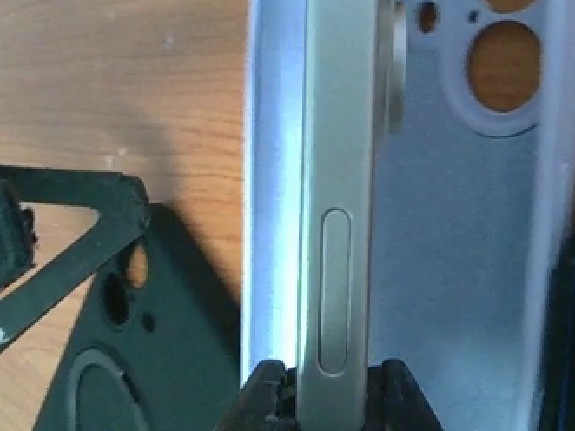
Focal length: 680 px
Which has more distance from the camera: pixel (205, 334) or pixel (58, 56)?
=> pixel (58, 56)
Could you estimate how far pixel (325, 106) is from the camera? Answer in cm.
=> 7.0 centimetres
In terms of depth, which comes first from the camera: pixel (92, 150) or pixel (351, 171)?
=> pixel (351, 171)
Between pixel (185, 430) and pixel (49, 136), how much farther out is the latter? Answer in cm.
=> 6.8 centimetres
Distance of pixel (58, 56) relative to pixel (205, 334)? Answer in cm.
=> 12.9 centimetres
distance from pixel (92, 150) to pixel (185, 430)? Answer in cm.
=> 10.1 centimetres
Could you tell me how far apart pixel (49, 136) and pixel (351, 171) really are? Answer in cm.
=> 21.9 centimetres
